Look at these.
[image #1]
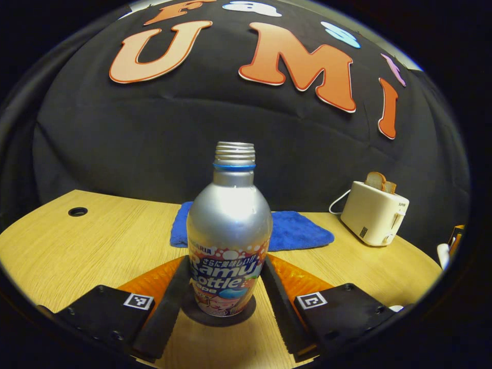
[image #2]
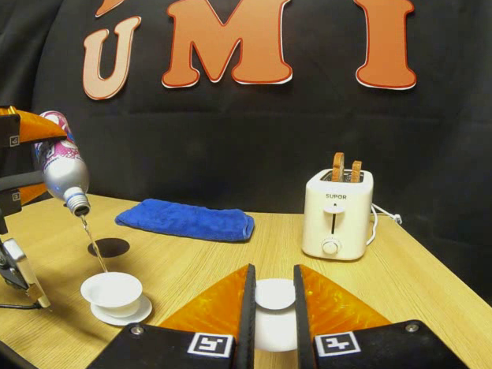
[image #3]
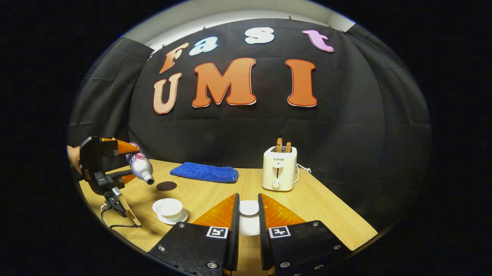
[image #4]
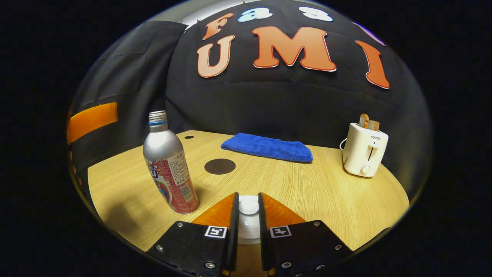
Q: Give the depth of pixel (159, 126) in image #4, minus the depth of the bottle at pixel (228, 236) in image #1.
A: 4.7 centimetres.
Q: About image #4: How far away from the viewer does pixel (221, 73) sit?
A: 56.4 centimetres.
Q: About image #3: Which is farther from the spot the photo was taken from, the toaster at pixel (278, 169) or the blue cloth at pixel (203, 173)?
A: The blue cloth.
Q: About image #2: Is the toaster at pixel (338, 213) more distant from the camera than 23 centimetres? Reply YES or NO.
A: YES.
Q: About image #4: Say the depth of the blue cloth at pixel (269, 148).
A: 45.8 centimetres.
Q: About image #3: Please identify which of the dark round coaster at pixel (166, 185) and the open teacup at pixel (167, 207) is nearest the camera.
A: The open teacup.
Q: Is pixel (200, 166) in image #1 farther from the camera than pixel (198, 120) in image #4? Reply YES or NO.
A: NO.
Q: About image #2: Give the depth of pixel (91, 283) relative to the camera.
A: 25.1 centimetres.
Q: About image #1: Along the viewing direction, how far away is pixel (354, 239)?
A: 33.8 centimetres.
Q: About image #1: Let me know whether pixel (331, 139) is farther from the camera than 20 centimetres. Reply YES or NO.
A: YES.
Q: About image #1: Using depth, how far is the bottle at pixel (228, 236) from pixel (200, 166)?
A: 29.0 centimetres.
